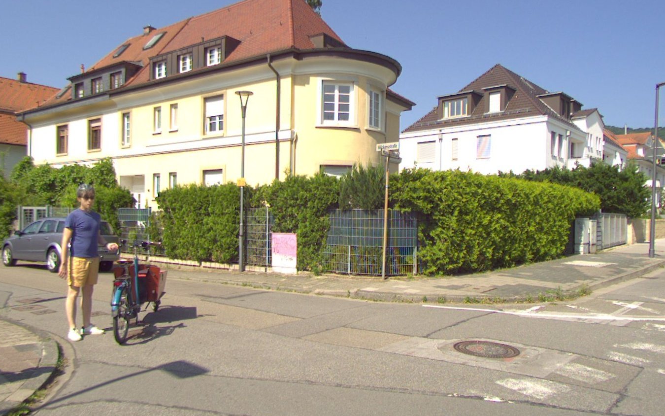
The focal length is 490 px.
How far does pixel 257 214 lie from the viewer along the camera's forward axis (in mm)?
12837

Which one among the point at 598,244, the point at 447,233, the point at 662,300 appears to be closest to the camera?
the point at 662,300

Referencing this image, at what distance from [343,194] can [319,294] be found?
246 centimetres

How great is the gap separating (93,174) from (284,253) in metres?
16.8

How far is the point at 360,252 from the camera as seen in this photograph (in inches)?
438

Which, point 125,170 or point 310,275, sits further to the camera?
point 125,170

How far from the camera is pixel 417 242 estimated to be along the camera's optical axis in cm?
1131

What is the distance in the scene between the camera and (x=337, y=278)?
11.0m

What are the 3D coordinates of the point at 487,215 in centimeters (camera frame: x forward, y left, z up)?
(1259, -391, -19)

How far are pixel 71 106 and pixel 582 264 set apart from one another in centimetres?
2566

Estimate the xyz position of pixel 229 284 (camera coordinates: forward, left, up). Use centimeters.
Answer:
(1115, 239, -169)

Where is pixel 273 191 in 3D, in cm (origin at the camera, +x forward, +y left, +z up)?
(1236, 151, 40)

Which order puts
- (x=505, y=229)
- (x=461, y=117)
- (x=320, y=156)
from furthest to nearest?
1. (x=461, y=117)
2. (x=320, y=156)
3. (x=505, y=229)

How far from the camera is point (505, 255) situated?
44.6 ft

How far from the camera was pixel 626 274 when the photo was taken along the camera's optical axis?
12918mm

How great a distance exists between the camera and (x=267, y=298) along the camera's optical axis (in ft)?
28.9

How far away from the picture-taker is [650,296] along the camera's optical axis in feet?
31.6

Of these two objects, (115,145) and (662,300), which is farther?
(115,145)

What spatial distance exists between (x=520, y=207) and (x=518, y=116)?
23.9m

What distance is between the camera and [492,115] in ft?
125

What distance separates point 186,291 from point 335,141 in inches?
394

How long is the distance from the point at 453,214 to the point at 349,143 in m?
7.74

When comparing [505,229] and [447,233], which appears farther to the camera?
[505,229]
